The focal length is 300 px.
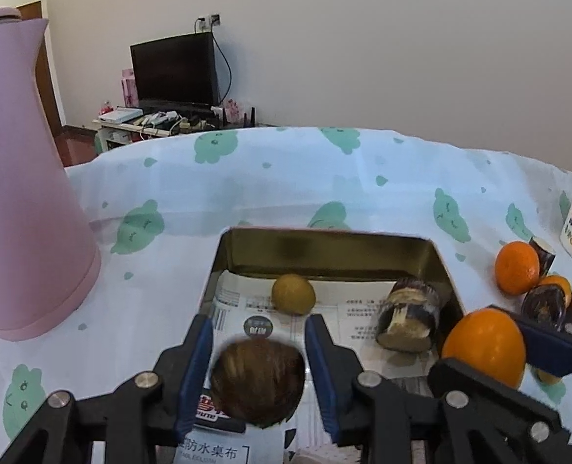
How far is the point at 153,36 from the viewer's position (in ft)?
5.284

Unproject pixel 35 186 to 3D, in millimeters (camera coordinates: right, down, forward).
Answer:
(-164, -33, 145)

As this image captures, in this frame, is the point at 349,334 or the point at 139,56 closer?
the point at 349,334

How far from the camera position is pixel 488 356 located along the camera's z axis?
0.080 metres

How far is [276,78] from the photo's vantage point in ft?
4.571

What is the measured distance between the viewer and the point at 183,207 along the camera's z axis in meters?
0.269

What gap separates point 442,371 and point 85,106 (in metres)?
3.629

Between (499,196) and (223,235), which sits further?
(499,196)

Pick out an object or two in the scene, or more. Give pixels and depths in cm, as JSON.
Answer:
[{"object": "small yellow-green fruit", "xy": [292, 295], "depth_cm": 18.4}, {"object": "brown round fruit", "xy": [258, 383], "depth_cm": 9.4}, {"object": "orange", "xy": [485, 351], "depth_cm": 8.1}, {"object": "pink-sided metal tin", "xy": [330, 251], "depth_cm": 20.9}]

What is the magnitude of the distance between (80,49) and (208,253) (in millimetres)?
3313

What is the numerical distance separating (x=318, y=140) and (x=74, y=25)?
3433 mm

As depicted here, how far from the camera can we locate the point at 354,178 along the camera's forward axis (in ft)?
0.976

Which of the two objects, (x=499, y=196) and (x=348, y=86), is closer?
(x=499, y=196)

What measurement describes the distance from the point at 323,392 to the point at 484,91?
1.318 m

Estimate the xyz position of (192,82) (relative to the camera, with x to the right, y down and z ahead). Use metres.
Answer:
(-0.518, -0.867, 1.506)

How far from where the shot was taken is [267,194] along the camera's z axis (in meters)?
0.284

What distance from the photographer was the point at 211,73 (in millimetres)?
1414

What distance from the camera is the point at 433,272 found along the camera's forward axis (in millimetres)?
185
